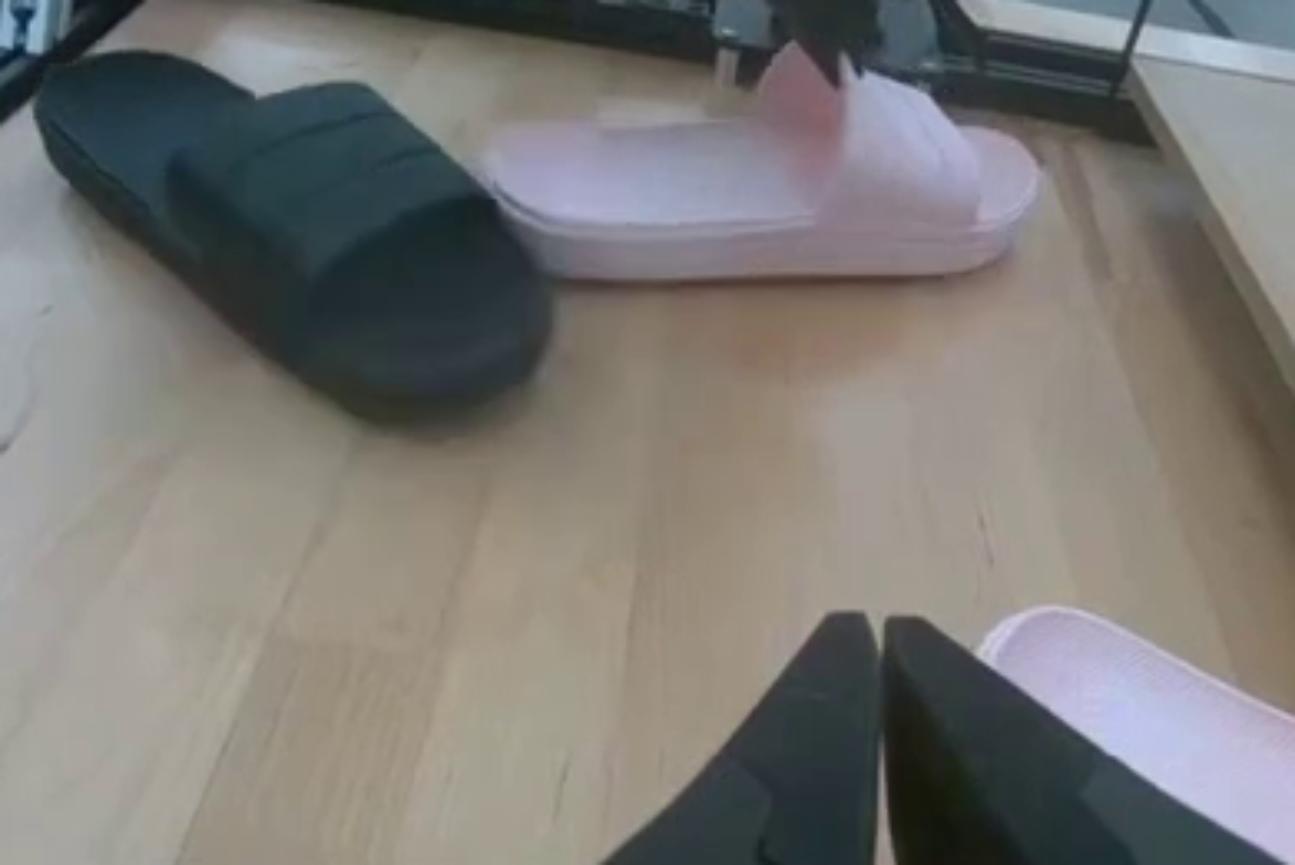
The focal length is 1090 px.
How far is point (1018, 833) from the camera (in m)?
0.07
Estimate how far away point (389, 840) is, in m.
0.25
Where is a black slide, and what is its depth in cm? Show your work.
Position in the image: (289, 193)
Endpoints: (217, 309), (391, 110)
Size in pixels = √((391 − 217)² + (309 − 110)²) = 264 px
Physical size ≈ 8.9 cm
Distance from the camera = focal length × physical size ÷ size in pixels = 1090 × 8.9 ÷ 264 = 36.7 cm
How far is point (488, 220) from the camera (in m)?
0.37
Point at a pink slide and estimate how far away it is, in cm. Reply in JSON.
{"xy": [832, 187], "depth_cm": 43.8}
